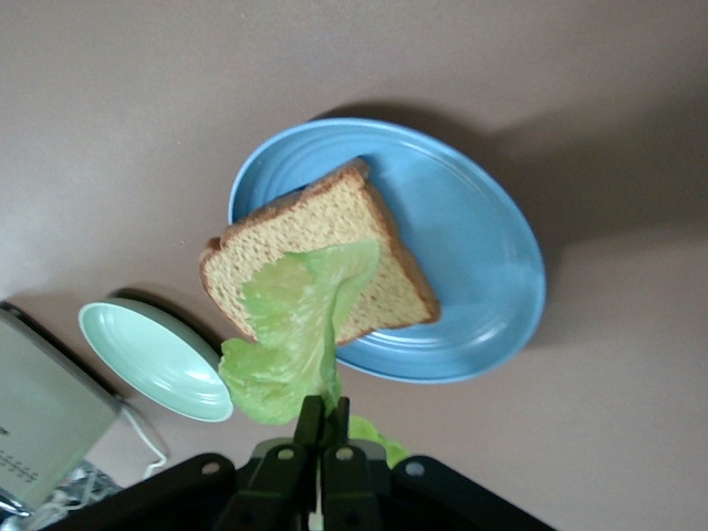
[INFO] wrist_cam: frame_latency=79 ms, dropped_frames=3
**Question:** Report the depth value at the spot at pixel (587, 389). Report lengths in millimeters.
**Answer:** 294

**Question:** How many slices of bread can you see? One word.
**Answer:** One

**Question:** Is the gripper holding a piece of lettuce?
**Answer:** Yes, the lettuce is held between the gripper's fingers.

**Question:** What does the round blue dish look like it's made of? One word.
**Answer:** Plastic

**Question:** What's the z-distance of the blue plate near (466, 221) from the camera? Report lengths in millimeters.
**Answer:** 235

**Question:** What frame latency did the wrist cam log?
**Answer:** The wrist cam logged a frame latency of 79 ms.

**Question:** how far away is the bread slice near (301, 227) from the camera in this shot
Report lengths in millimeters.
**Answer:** 247

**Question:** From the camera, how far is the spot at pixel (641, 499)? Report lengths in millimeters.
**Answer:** 349

